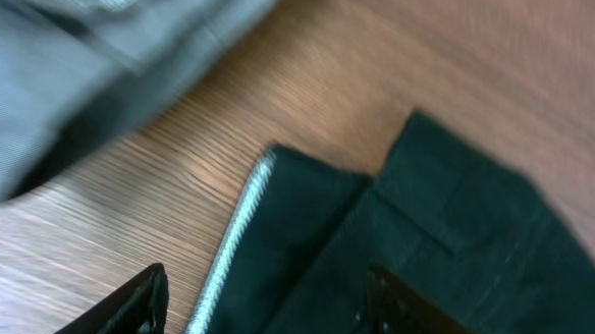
[request] how to center the jaws on the pale grey garment at (57,82)? left or right, up or down, how much
[A] 0.056 metres to the right; 0.053 metres down
[B] 0.056 metres to the left; 0.053 metres down
[C] 0.056 metres to the left; 0.053 metres up
[D] 0.056 metres to the right; 0.053 metres up
[reply] C
[request] how much further does the gripper need to advance to be level with the pale grey garment at (57,82)
[reply] 0.017 metres.
